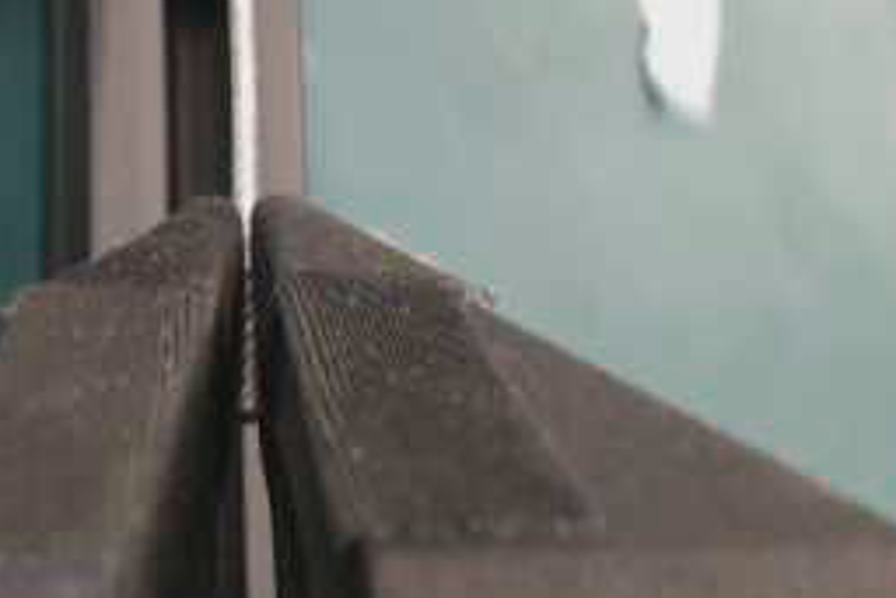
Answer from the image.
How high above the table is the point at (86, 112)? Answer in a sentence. Measured up from the table, the point at (86, 112) is at 1.4 inches.
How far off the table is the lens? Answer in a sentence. The camera is 8.1 inches above the table.
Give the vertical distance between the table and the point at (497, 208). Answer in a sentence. The point at (497, 208) is 0.0 inches above the table.
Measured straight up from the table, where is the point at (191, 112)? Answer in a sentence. The point at (191, 112) is 1.3 inches above the table.
